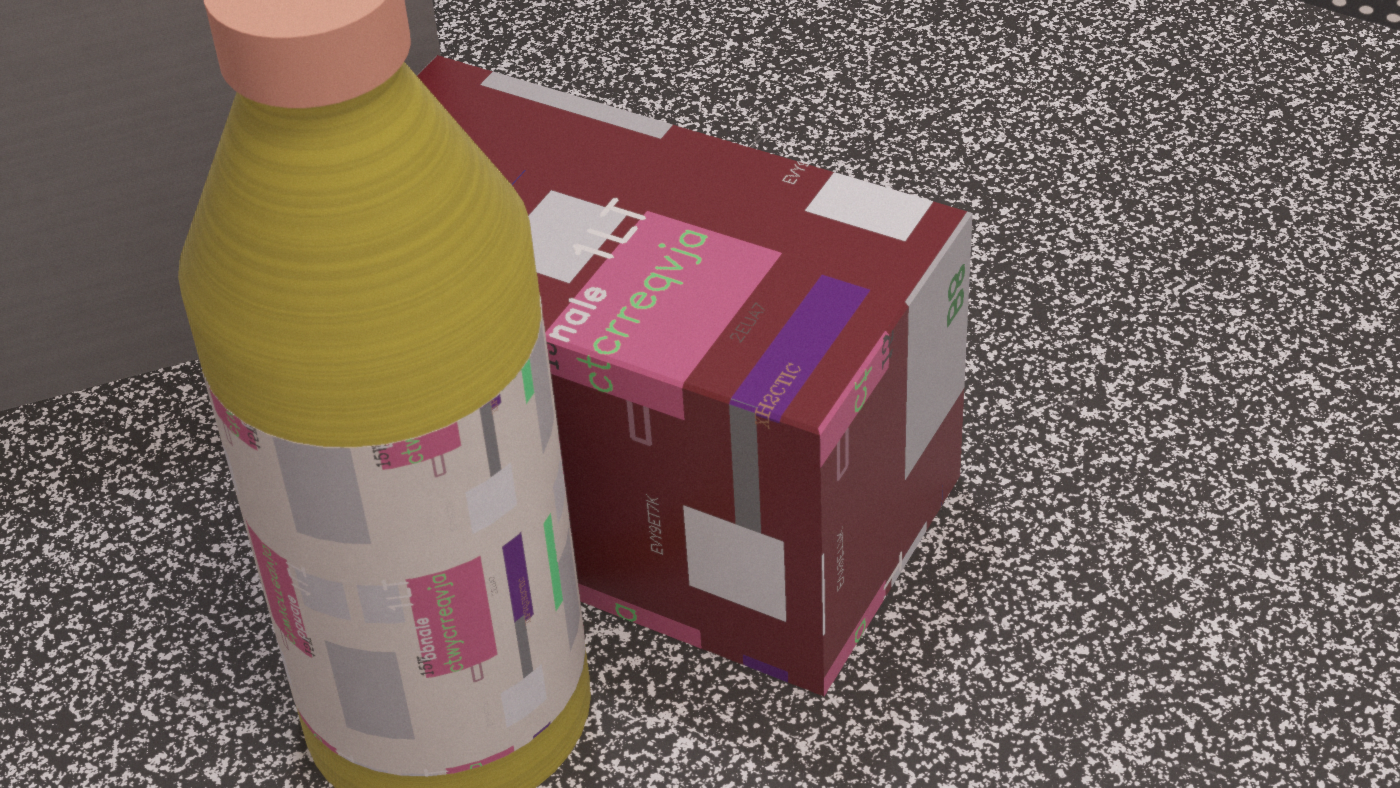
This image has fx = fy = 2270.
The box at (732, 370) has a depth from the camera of 425 mm.
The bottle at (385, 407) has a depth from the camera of 370 mm.
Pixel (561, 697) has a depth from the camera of 447 mm.
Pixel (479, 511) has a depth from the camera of 396 mm.
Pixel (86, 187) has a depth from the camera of 507 mm.
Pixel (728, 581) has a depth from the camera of 456 mm.
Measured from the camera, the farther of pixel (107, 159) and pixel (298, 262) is pixel (107, 159).
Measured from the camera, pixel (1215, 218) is 569 mm away.
